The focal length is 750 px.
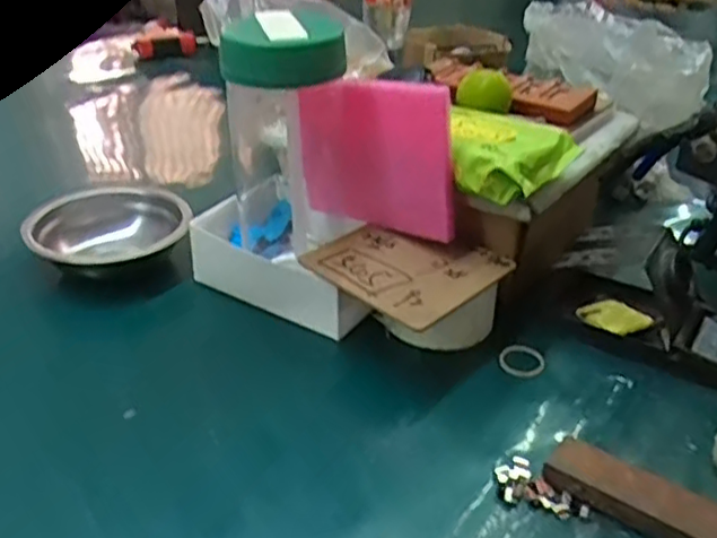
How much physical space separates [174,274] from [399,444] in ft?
0.873

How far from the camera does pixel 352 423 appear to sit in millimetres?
474

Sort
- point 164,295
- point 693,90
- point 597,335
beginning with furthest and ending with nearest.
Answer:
point 693,90
point 164,295
point 597,335

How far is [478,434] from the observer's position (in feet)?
1.535

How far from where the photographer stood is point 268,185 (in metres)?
0.624

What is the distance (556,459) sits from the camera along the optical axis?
41.8cm

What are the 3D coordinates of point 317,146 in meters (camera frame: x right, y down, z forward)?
(-0.031, -0.093, 0.568)

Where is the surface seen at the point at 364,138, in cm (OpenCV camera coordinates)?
(0.4, -9.4, 54.1)

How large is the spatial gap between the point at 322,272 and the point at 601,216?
1.324 feet

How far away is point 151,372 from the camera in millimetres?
505

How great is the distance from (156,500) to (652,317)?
35.8 cm

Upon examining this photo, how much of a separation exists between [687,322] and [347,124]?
27.4 cm

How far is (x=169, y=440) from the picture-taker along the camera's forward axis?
1.474ft

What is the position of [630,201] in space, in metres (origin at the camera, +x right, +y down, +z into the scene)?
(0.284, -0.070, 0.785)

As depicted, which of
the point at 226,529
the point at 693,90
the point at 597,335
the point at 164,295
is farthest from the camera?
the point at 693,90

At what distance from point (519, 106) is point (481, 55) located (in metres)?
0.634

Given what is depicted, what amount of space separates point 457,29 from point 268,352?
922 millimetres

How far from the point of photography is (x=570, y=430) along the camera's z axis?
47.3cm

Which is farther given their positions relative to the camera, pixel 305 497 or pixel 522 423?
pixel 522 423

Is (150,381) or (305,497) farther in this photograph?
(150,381)

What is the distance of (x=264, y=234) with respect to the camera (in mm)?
639

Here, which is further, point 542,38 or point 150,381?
point 542,38

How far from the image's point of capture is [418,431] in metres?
0.467
